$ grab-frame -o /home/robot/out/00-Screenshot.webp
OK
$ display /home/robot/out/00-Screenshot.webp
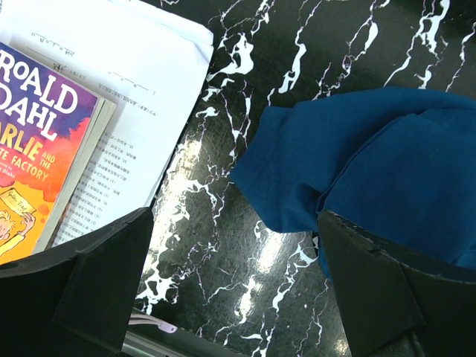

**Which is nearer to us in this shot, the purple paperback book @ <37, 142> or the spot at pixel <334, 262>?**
The spot at pixel <334, 262>.

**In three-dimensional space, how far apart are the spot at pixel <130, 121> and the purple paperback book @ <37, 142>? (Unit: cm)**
8.5 centimeters.

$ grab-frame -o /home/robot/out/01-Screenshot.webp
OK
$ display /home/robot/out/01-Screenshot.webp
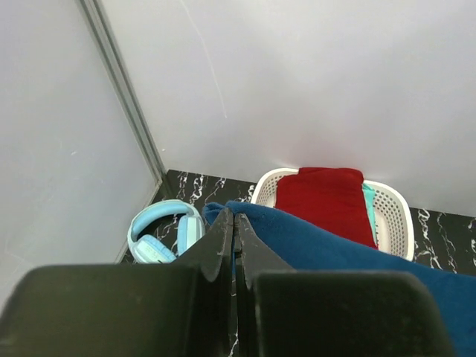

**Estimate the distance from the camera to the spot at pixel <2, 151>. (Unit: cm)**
42.8 centimeters.

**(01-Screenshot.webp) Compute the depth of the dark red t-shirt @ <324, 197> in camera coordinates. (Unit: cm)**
71.9 centimeters.

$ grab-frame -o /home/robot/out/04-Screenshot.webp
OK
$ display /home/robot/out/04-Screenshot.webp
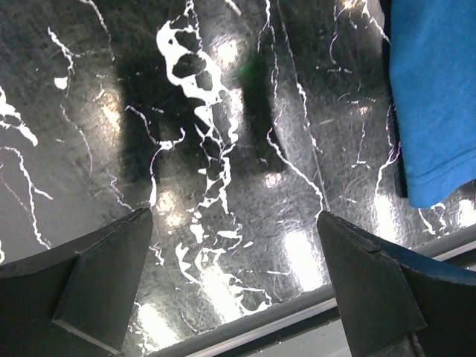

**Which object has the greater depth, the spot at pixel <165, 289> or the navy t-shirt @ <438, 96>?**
The spot at pixel <165, 289>.

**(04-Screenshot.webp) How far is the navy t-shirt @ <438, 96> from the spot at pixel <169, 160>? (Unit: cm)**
16.2 centimeters.

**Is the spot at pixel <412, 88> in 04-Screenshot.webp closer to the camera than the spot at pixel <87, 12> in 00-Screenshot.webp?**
Yes.

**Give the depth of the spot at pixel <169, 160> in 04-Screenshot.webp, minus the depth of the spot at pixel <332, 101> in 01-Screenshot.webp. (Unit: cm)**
-41.3 centimeters.

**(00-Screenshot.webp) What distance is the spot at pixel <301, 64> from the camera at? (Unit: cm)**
28.8 centimeters.

